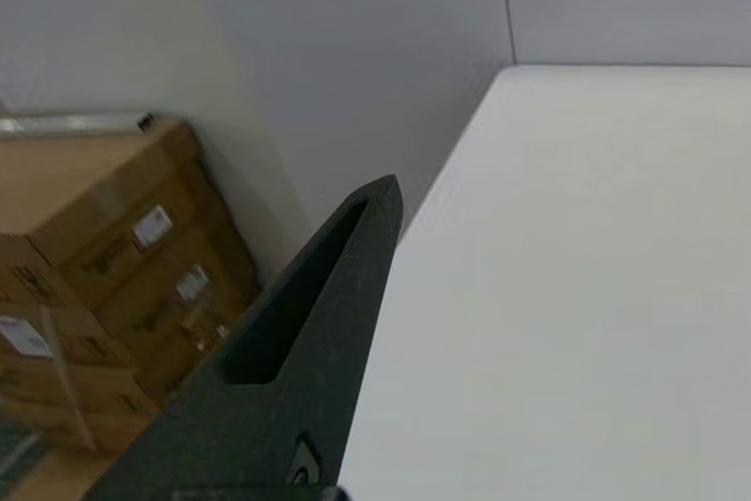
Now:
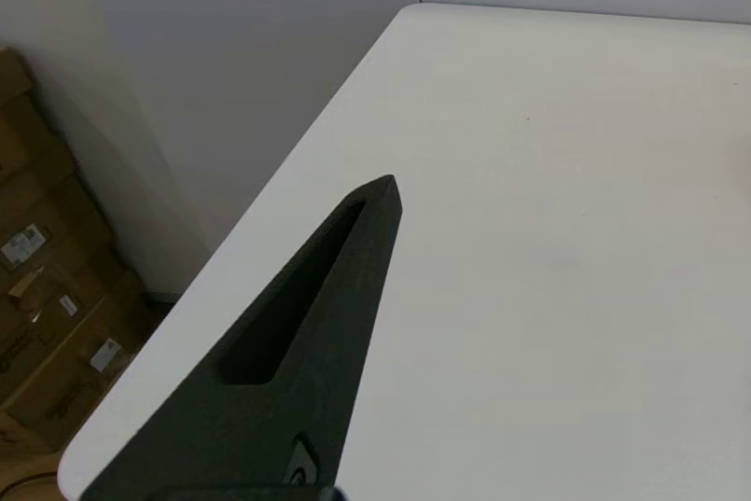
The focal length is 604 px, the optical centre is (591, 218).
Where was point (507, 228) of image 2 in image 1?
[599, 283]
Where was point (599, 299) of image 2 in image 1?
[681, 349]
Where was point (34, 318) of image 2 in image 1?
[199, 346]
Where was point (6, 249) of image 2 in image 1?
[180, 288]
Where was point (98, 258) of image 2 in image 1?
[245, 293]
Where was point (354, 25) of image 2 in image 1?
[458, 89]
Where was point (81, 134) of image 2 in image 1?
[234, 188]
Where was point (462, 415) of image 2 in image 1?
[565, 454]
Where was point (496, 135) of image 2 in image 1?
[587, 195]
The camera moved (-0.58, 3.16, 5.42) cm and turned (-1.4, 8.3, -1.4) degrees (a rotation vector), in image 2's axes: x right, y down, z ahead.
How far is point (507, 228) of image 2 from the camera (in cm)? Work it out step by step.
Match in image 1: (599, 283)
Lens distortion: small
Without the rotation = (599, 283) rotated by (1.4, -8.3, 1.4) degrees = (510, 268)
Disparity in y = 268 - 228 = 40 px
Pixels from centre = 268 - 218 = 50 px
Depth = (focal length · move down - pixels from centre · move ahead) / disparity = (604 · 3.16 - 50 · 5.42) / 40 = (1908.64 - 271) / 40 = 1637.64 / 40 = 40.9 cm
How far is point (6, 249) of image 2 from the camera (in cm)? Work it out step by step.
Match in image 1: (180, 288)
Lens distortion: small
Without the rotation = (180, 288) rotated by (1.4, -8.3, 1.4) degrees = (37, 268)
Disparity in x = 37 - 6 = 31 px
Pixels from centre = 37 - 591 = -554 px
Depth = (focal length · move right - pixels from centre · move ahead) / disparity = (604 · (-0.58) - (-554) · 5.42) / 31 = (-350.32 - (-3002.68)) / 31 = 2652.36 / 31 = 85.6 cm
